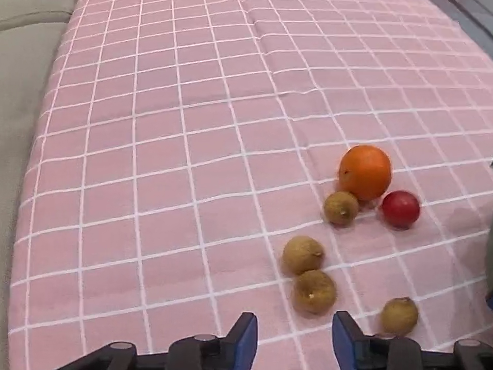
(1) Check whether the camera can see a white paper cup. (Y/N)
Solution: N
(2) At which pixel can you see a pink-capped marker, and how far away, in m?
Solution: Can't see any pink-capped marker
(3) Give the pixel coordinates of the pink checked cloth.
Solution: (x=241, y=65)
(4) With the gripper opened to 0.02 m, will the small red fruit fit between the fingers? (Y/N)
Solution: N
